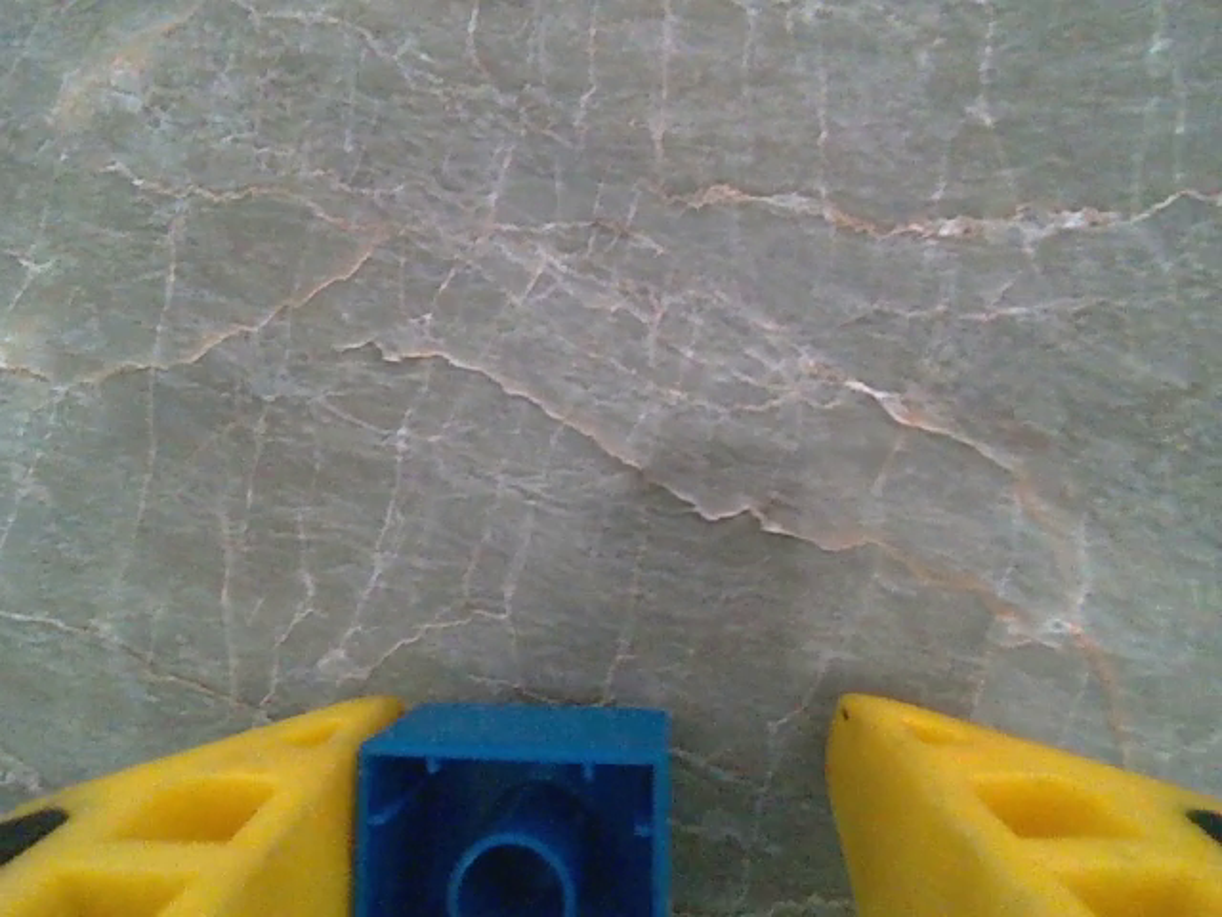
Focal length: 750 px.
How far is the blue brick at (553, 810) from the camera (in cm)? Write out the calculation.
True size: about 3.3 cm
Edges: (358, 810), (669, 810)
Apparent size = 669 - 358 = 311 px
Depth = focal length * true size / apparent size = 750 * 3.3 / 311 = 8.0 cm
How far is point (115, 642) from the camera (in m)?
0.104
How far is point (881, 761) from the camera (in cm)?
7.9
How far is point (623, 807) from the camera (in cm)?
8.8
